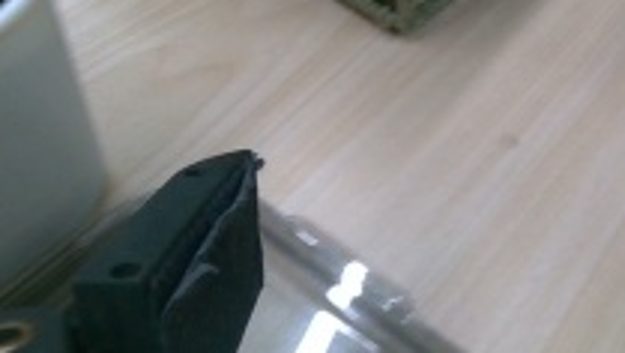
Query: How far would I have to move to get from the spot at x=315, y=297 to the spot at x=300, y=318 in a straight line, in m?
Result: around 0.007 metres
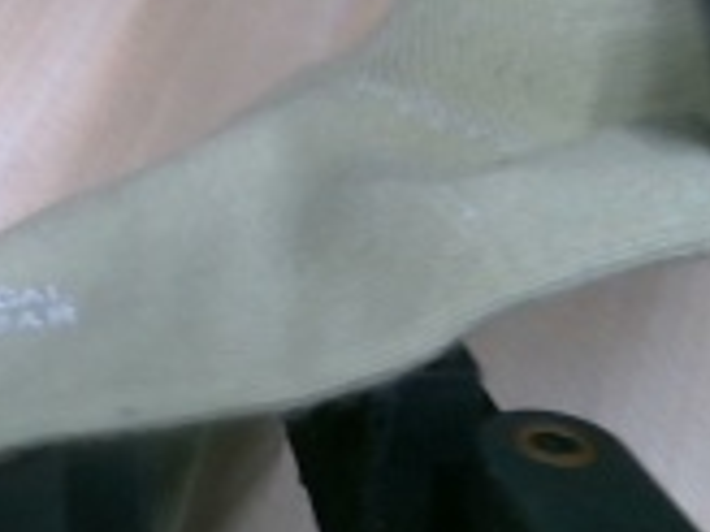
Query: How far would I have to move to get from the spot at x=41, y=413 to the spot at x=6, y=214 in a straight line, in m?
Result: around 0.051 metres
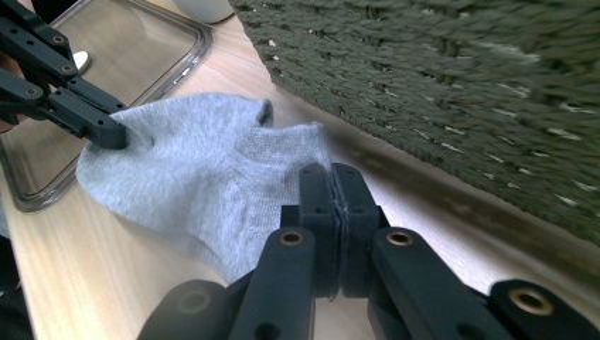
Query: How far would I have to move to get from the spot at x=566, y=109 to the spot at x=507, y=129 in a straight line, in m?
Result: around 0.018 metres
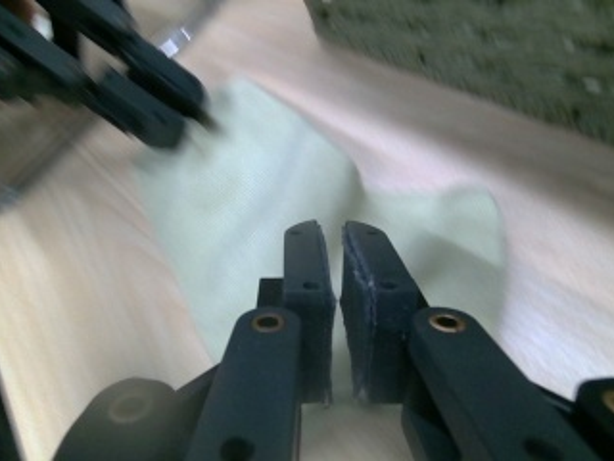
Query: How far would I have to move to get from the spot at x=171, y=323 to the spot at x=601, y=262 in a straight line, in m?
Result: around 0.134 metres
